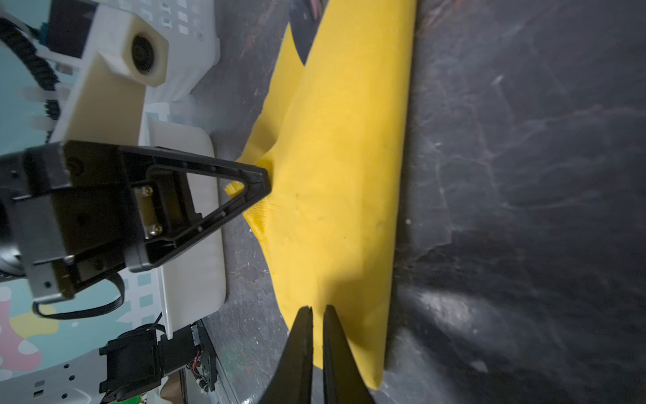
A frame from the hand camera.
[INFO] pixel 446,179-to-pixel 229,135 depth gap: 6 in
[INFO] lens-to-pixel 71,365 distance: 12 in
[INFO] viewer distance to pixel 82,363: 13 in
[INFO] pixel 431,18 camera depth: 3 in
